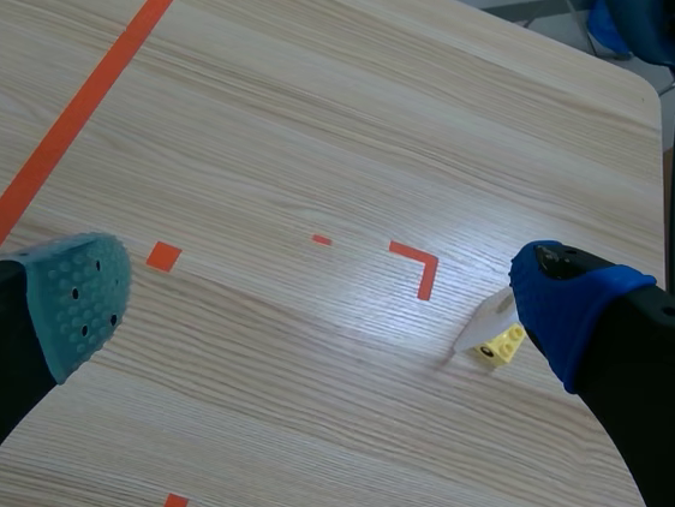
1. If you measured from the camera, would pixel column 395, row 275 or pixel column 550, row 64 be closer?
(A) pixel column 395, row 275 (B) pixel column 550, row 64
A
2. How far does pixel column 368, row 364 sit from pixel column 190, row 461?
(A) 1.142 m (B) 0.135 m (C) 0.561 m (D) 0.275 m
B
3. How far does the camera sit from pixel column 315, row 361?
(A) 0.722 m (B) 0.346 m
B
4. How much is the distance from pixel column 395, row 275 to pixel column 315, row 361?
(A) 0.059 m (B) 0.094 m
B
5. Find the depth of pixel column 438, row 440.
(A) 0.341 m (B) 0.747 m
A
6. Give me the range from the camera to pixel column 368, row 364.
(A) 0.703 m (B) 0.352 m (C) 0.497 m
B
7. Checking: how far is pixel column 30, row 228 from my camera right now?
(A) 0.131 m (B) 0.212 m (C) 0.555 m (D) 0.343 m
D
8. What is the depth value of pixel column 190, row 461?
(A) 0.479 m (B) 0.309 m
B
